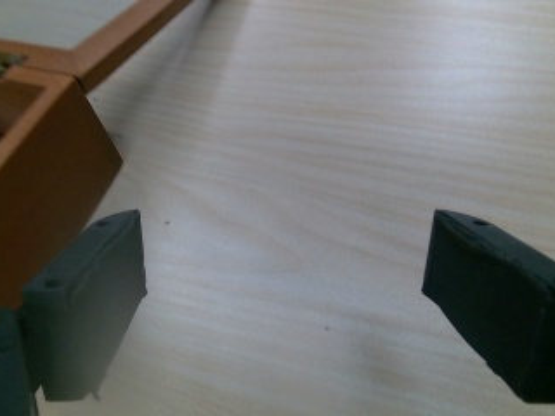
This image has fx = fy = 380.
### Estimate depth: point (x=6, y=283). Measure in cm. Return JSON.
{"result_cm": 12.2}

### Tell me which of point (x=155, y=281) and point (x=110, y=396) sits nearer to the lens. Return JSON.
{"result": "point (x=110, y=396)"}

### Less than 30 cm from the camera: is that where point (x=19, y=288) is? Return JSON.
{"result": true}

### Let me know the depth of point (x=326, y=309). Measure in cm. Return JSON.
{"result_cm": 13.9}

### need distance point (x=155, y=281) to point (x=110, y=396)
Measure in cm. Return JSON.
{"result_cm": 4.2}

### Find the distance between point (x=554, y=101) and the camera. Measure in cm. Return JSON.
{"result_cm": 19.0}

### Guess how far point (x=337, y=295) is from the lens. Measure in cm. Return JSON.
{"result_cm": 14.2}

